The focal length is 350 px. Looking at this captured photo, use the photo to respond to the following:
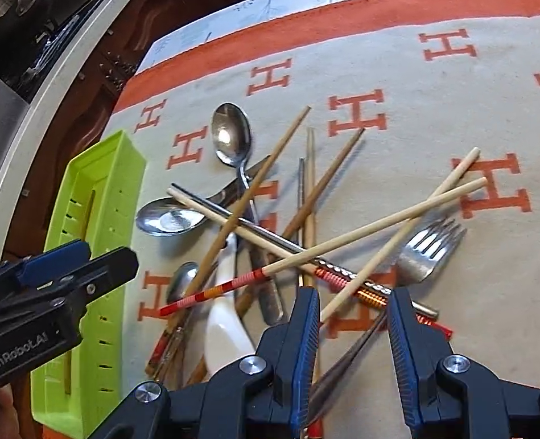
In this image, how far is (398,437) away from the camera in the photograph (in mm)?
159

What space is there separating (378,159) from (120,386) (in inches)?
11.40

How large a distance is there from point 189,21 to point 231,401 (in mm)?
995

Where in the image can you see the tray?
(108,164)

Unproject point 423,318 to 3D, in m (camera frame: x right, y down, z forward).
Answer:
(0.083, 0.056, 0.176)

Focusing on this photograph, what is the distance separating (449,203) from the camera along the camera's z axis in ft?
0.65

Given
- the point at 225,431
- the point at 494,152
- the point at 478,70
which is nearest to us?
the point at 225,431

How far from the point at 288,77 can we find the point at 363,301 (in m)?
0.23

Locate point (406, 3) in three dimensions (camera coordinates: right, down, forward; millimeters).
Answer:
(132, -232, 299)

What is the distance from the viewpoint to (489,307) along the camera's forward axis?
163 mm

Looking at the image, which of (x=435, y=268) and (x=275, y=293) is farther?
(x=275, y=293)

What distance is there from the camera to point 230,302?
232 millimetres

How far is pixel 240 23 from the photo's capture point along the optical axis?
1.414ft

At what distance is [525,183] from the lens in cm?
17.7

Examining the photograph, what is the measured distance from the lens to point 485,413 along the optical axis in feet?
0.18

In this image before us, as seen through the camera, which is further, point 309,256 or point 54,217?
point 54,217

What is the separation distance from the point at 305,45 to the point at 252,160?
14.6 centimetres

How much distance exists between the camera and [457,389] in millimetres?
66

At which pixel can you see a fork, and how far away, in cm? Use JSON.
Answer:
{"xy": [427, 250], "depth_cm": 18.2}
